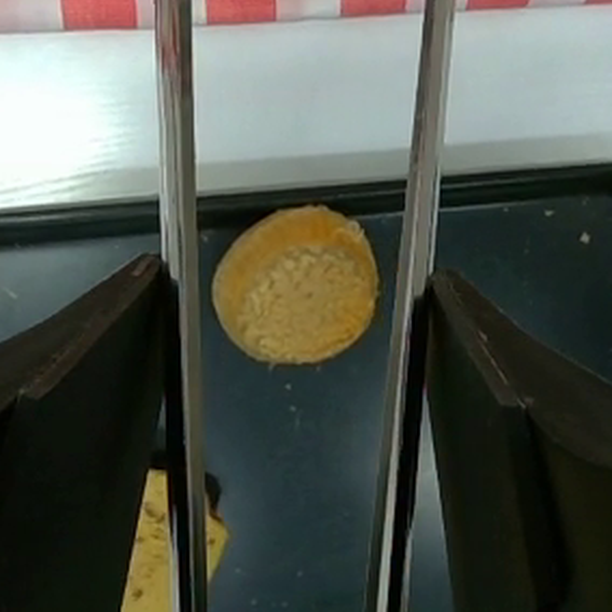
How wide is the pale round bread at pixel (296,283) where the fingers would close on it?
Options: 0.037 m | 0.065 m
0.065 m
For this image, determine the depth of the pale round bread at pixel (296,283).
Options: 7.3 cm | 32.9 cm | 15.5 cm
32.9 cm
